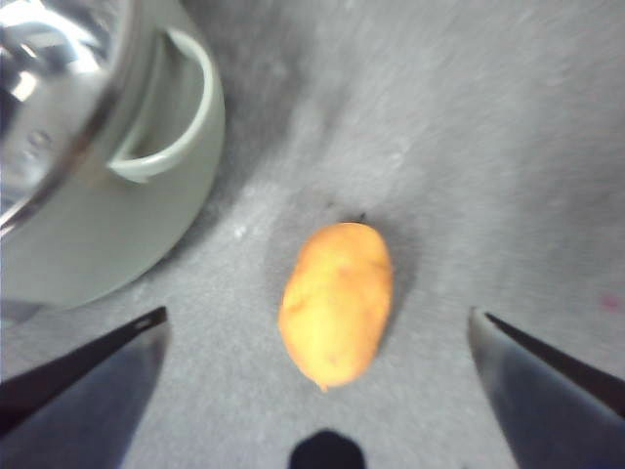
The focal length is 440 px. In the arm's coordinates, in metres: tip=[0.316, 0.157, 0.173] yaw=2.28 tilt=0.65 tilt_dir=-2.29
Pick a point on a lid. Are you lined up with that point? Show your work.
Lid: at (63, 48)
Where the gripper would land if it went straight down: (339, 334)
Offset right in the image ≈ -0.182 m
Offset up in the image ≈ 0.185 m
Image right, in the arm's axes = (cos(yaw), sin(yaw)) = (cos(2.28), sin(2.28)) = (-0.651, 0.759)
Image up, in the arm's axes = (-sin(yaw), cos(yaw)) = (-0.759, -0.651)
Move = offset right × image right + offset up × image up = -0.182 × (-0.651, 0.759) + 0.185 × (-0.759, -0.651) = (-0.022, -0.259) m
Goal = tip + move = (0.316, 0.157) + (-0.022, -0.259) = (0.294, -0.102) m
Length of the move = √((-0.022)² + (-0.259)²) = 0.260 m
Lined up (within 0.02 m)? 0.260 ≥ 0.02, so no
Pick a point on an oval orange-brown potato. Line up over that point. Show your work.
Oval orange-brown potato: at (335, 308)
Where the gripper would land if it went straight down: (339, 334)
Offset right in the image ≈ -0.002 m
Offset up in the image ≈ 0.014 m
Image right, in the arm's axes = (cos(yaw), sin(yaw)) = (cos(2.28), sin(2.28)) = (-0.651, 0.759)
Image up, in the arm's axes = (-sin(yaw), cos(yaw)) = (-0.759, -0.651)
Move = offset right × image right + offset up × image up = -0.002 × (-0.651, 0.759) + 0.014 × (-0.759, -0.651) = (-0.009, -0.011) m
Goal = tip + move = (0.316, 0.157) + (-0.009, -0.011) = (0.307, 0.146) m
Length of the move = √((-0.009)² + (-0.011)²) = 0.014 m
Lined up already (within 0.02 m)? 0.014 < 0.02, so yes
